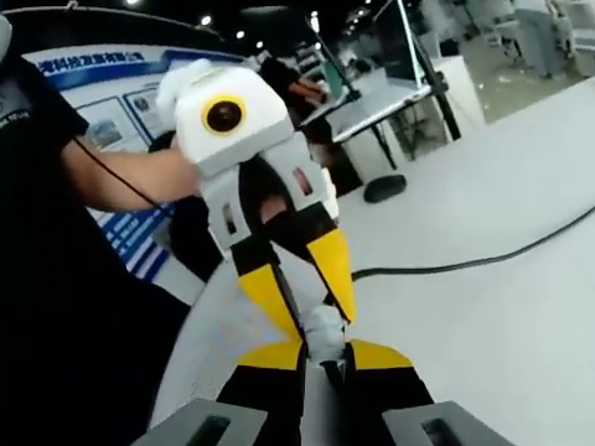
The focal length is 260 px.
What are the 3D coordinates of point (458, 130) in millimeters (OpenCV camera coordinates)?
(476, -276, 643)

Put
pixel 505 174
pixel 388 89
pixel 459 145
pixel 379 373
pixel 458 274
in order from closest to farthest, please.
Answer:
pixel 379 373
pixel 458 274
pixel 505 174
pixel 459 145
pixel 388 89

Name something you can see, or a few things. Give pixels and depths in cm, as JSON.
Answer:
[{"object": "gland", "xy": [325, 337], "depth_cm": 11.6}]

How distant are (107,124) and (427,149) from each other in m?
2.520

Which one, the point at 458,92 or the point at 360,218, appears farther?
the point at 458,92

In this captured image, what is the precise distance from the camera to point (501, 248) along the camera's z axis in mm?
269

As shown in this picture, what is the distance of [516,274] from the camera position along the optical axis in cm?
22.8

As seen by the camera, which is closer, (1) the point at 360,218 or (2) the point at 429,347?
(2) the point at 429,347

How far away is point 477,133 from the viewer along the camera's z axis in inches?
20.06

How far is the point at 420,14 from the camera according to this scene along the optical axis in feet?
10.695

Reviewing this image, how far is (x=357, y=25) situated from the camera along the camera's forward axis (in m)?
3.723

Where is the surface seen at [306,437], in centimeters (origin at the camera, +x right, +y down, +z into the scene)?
(0.5, 24.3, 22.3)

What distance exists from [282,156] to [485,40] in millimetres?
5387

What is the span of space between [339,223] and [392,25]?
1.697 ft

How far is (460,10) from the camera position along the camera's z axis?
9.699ft

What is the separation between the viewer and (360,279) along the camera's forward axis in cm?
39.3

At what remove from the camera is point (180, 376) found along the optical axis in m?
0.220

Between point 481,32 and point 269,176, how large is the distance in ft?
17.341
